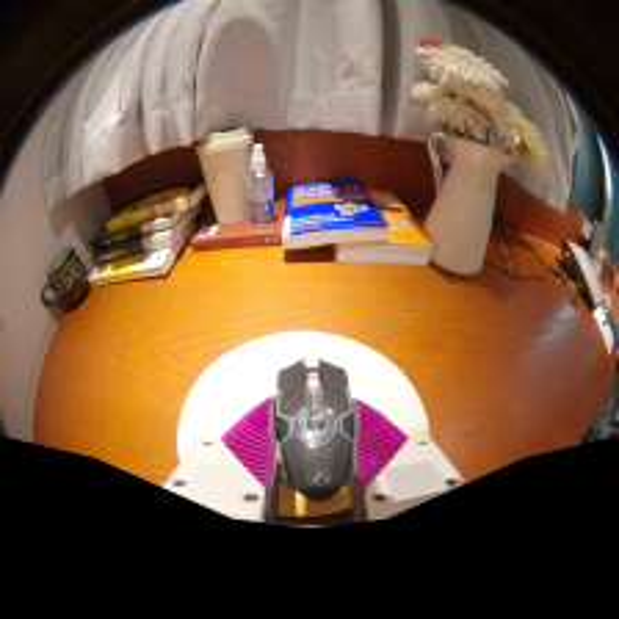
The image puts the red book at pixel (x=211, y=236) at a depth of 36.5 cm.
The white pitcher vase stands 20.5 cm high.
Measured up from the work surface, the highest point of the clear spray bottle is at 15.3 cm.
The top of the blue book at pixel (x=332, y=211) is 6.3 cm above the work surface.
